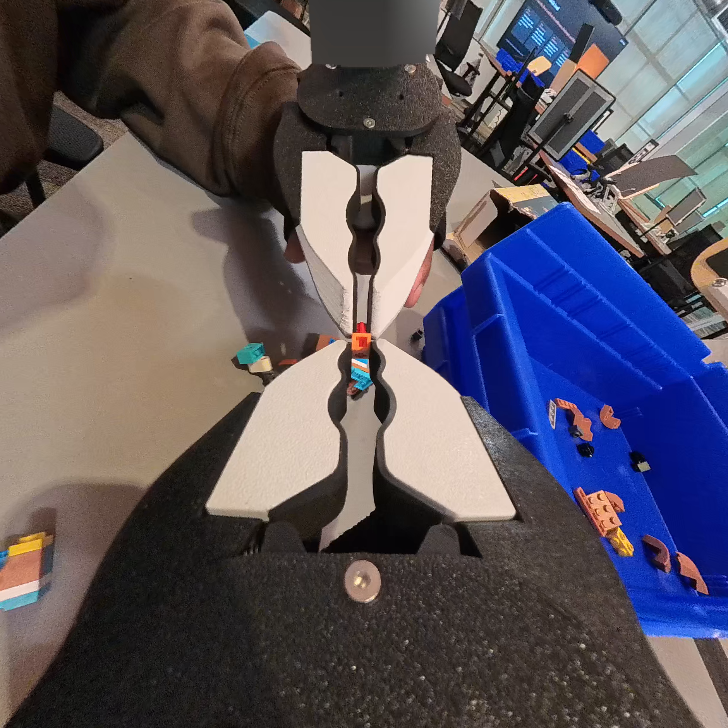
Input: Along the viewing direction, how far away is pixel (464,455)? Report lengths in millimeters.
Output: 77 mm from the camera.
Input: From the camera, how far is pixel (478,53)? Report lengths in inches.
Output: It's roughly 164 in from the lens.
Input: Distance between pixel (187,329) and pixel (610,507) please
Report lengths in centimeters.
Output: They're about 32 cm apart.
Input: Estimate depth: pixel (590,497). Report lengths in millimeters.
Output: Its depth is about 231 mm.
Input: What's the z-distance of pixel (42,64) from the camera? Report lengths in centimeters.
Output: 21 cm from the camera.
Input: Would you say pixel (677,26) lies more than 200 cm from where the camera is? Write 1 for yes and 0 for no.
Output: 1
